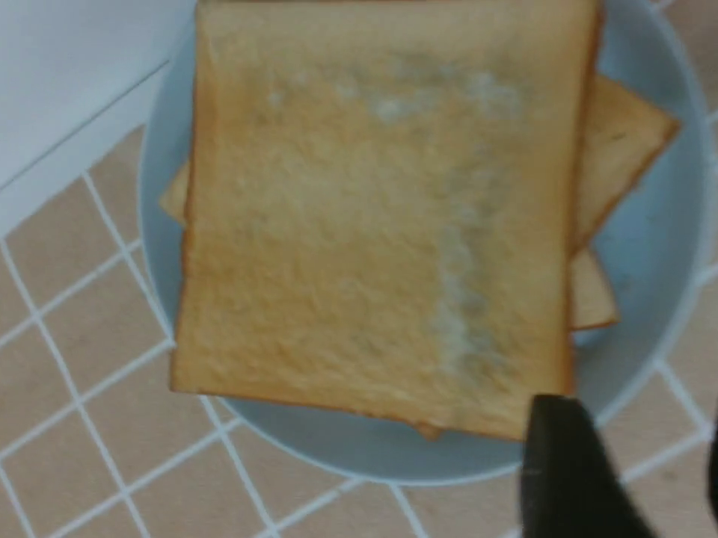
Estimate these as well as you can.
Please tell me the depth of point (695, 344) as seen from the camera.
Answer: 20.6 centimeters or so.
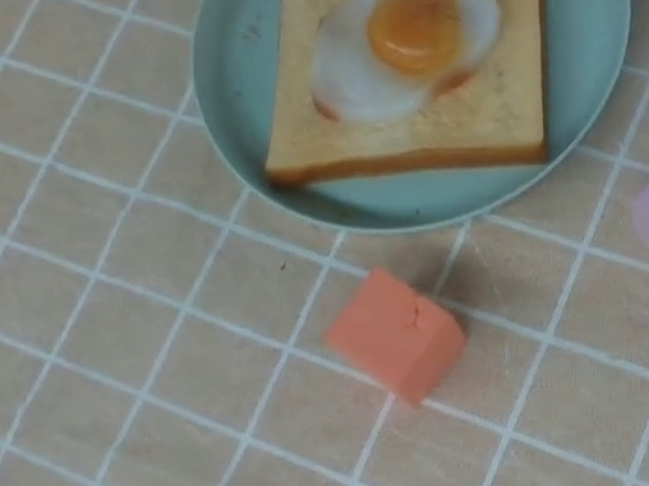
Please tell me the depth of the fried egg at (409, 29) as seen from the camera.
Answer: 47.1 centimeters or so.
